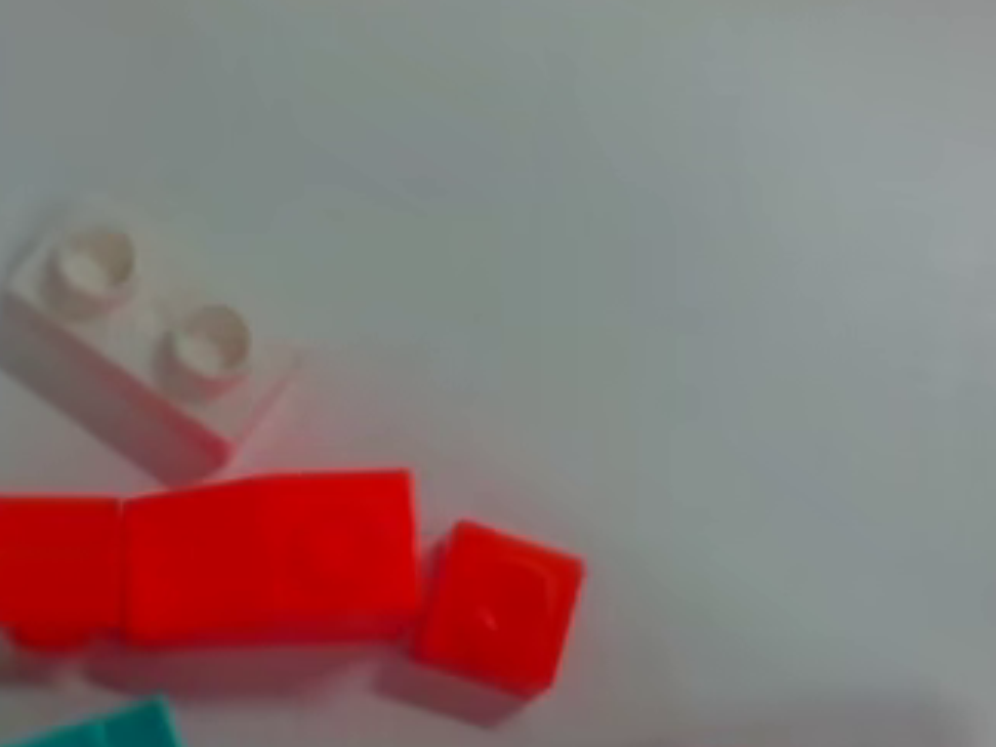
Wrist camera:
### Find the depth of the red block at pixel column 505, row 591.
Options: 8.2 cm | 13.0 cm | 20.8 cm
20.8 cm

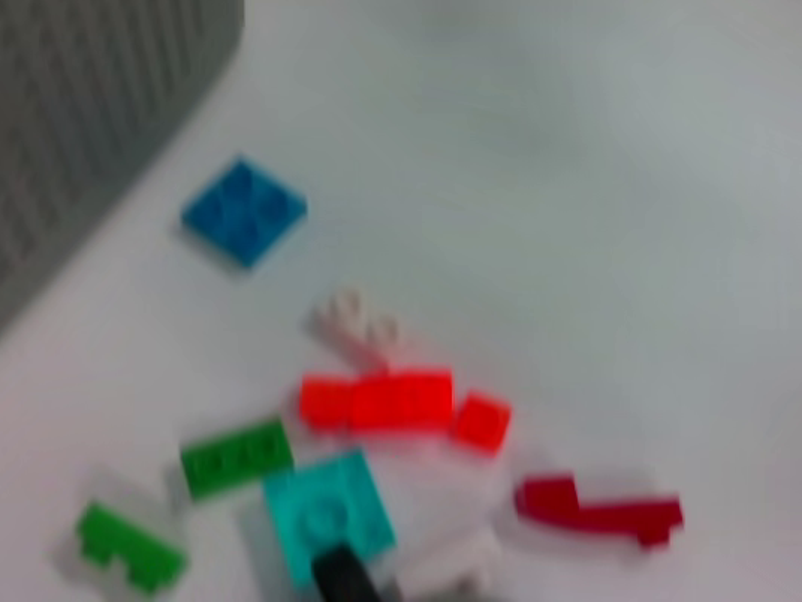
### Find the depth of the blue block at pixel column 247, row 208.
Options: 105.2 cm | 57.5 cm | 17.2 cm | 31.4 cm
31.4 cm

